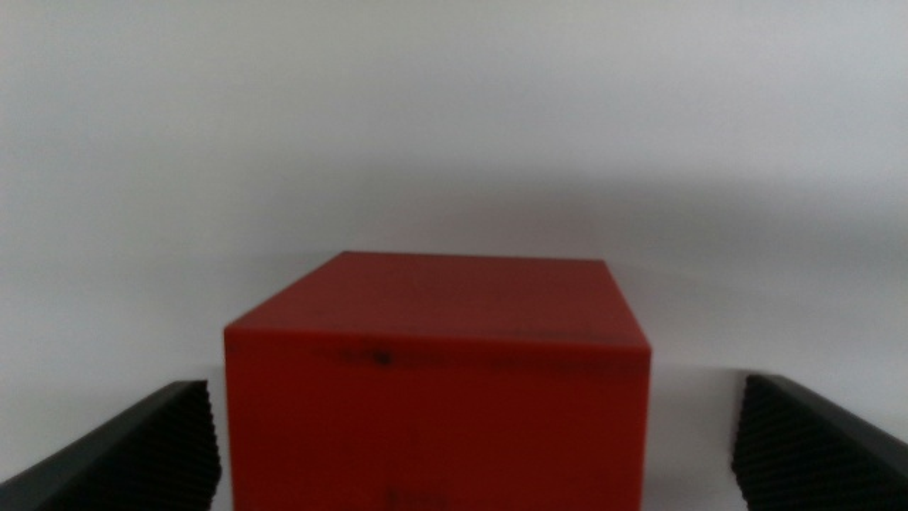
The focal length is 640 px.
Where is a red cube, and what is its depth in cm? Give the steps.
Position in the image: (440, 374)
Endpoints: (227, 381), (647, 381)
Size in the image = 647 - 227 = 420 px
Real size ≈ 5.5 cm
Distance = focal length * real size / size in the image = 640 * 5.5 / 420 = 8.4 cm
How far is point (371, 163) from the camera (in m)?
0.121
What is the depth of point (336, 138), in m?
0.121
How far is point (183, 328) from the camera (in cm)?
13.0
